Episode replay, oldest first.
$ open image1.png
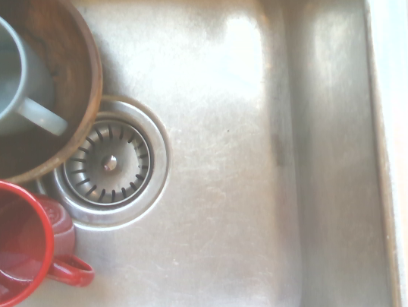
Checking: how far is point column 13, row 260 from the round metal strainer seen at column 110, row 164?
about 11.1 centimeters
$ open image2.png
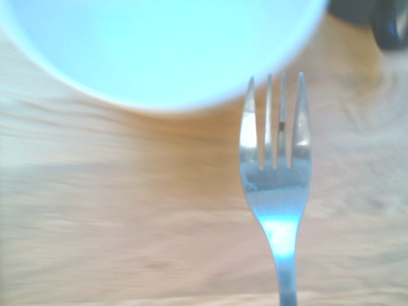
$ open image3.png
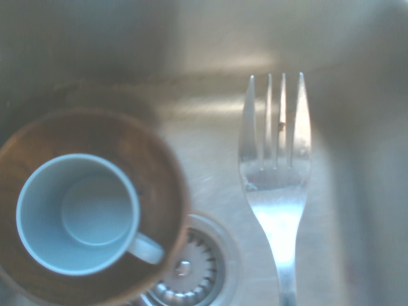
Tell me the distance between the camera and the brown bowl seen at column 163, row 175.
about 36.5 centimeters
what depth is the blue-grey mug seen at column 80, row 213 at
about 36.1 centimeters
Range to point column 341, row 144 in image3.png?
about 39.3 centimeters
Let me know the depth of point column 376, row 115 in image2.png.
about 27.9 centimeters
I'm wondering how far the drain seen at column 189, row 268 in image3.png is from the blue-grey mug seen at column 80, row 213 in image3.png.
about 11.9 centimeters
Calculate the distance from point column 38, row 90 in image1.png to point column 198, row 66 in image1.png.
about 13.9 centimeters
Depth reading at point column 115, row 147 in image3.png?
about 37.3 centimeters
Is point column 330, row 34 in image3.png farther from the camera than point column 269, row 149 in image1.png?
no
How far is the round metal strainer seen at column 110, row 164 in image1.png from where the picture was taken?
about 42.5 centimeters
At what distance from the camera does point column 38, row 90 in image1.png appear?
about 37.6 centimeters
